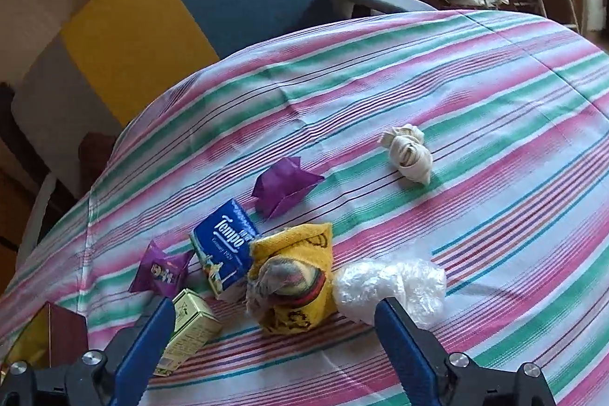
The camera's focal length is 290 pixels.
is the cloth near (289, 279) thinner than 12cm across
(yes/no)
yes
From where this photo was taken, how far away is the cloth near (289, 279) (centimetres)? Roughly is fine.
15
